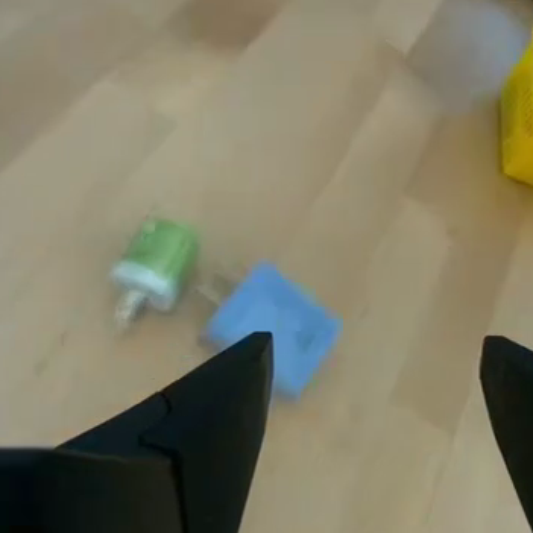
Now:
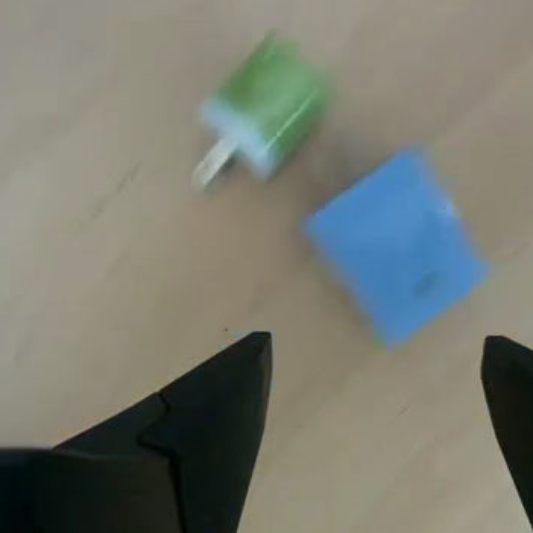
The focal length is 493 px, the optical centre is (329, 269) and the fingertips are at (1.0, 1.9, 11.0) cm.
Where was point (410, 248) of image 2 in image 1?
[288, 321]
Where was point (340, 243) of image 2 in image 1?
[237, 328]
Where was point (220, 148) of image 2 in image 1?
[131, 293]
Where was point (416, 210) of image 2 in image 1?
[287, 294]
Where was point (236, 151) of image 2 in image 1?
[146, 288]
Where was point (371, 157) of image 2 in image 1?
[240, 275]
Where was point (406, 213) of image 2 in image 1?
[280, 297]
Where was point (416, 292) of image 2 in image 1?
[300, 351]
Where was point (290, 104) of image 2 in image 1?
[176, 249]
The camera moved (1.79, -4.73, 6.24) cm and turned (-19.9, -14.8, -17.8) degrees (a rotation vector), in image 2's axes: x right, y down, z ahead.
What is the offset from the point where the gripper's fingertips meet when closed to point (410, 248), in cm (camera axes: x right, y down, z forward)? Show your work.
In image 1: (288, 321)
Lens distortion: small
With the camera's turn undone = (288, 321) rotated by (19.9, 14.8, 17.8) degrees = (429, 153)
Disparity in y = 153 - 248 = -95 px
Pixels from centre = 153 - 269 = -116 px
Depth = (focal length · move down - pixels from centre · move ahead) / disparity = (493 · (-4.73) - (-116) · 6.24) / (-95) = (-2331.89 - (-723.84)) / (-95) = -1608.05 / (-95) = 16.9 cm
Right of the camera = (x - centre x) · depth / focal length = (410 - 329) · 16.9 / 493 = 2.8 cm
Down from the camera = (y - centre y) · depth / focal length = (248 - 269) · 16.9 / 493 = -0.7 cm
From the fingertips = (right, down, depth) - fingertips = (2.8, -0.7, 16.9) - (1.0, 1.9, 11.0) = (1.8, -2.6, 5.9) cm
Between the fingers? no
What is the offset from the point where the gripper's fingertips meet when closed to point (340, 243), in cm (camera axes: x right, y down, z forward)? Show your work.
In image 1: (237, 328)
Lens distortion: small
With the camera's turn undone = (237, 328) rotated by (19.9, 14.8, 17.8) degrees = (377, 145)
Disparity in y = 145 - 243 = -98 px
Pixels from centre = 145 - 269 = -124 px
Depth = (focal length · move down - pixels from centre · move ahead) / disparity = (493 · (-4.73) - (-124) · 6.24) / (-98) = (-2331.89 - (-773.76)) / (-98) = -1558.13 / (-98) = 15.9 cm
Right of the camera = (x - centre x) · depth / focal length = (340 - 329) · 15.9 / 493 = 0.4 cm
Down from the camera = (y - centre y) · depth / focal length = (243 - 269) · 15.9 / 493 = -0.8 cm
From the fingertips = (right, down, depth) - fingertips = (0.4, -0.8, 15.9) - (1.0, 1.9, 11.0) = (-0.6, -2.7, 4.9) cm
Between the fingers? no
